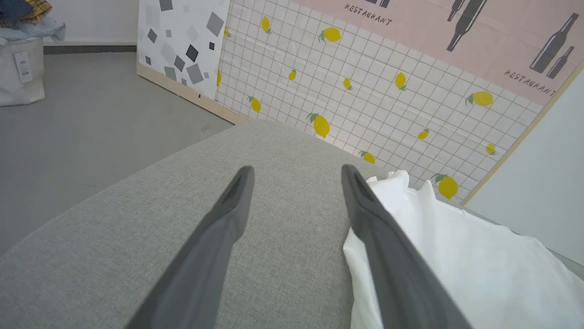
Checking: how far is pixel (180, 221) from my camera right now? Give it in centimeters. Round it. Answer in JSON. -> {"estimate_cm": 24}
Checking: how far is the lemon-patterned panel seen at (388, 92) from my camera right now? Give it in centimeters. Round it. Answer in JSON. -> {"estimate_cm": 89}
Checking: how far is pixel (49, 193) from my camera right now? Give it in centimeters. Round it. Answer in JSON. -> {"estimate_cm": 64}
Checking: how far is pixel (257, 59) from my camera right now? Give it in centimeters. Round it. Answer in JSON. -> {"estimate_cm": 103}
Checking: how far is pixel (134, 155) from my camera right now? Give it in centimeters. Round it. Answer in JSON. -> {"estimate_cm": 85}
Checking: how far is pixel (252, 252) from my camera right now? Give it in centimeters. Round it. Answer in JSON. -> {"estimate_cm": 23}
